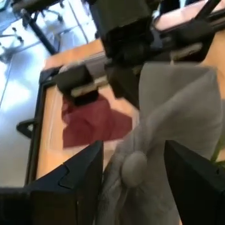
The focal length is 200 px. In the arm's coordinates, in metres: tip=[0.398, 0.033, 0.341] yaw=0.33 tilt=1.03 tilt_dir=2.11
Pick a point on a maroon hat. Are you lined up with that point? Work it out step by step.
Maroon hat: pixel (92, 124)
Spot straight below the gripper: (134, 149)
Offset right in the picture: about -0.138 m
Offset up in the picture: about 0.186 m
Picture right, in the arm's axes = (cos(yaw), sin(yaw)) = (cos(0.33), sin(0.33)) = (0.946, 0.324)
Picture up, in the arm's axes = (-sin(yaw), cos(yaw)) = (-0.324, 0.946)
Move = offset right * picture right + offset up * picture up = -0.138 * (0.946, 0.324) + 0.186 * (-0.324, 0.946) = (-0.191, 0.131) m
Goal = tip + move = (0.398, 0.033) + (-0.191, 0.131) = (0.207, 0.164) m
Distance to move = sqrt((-0.191)^2 + 0.131^2) = 0.232 m
Lined up (within 0.02 m)? 0.232 >= 0.02, so no
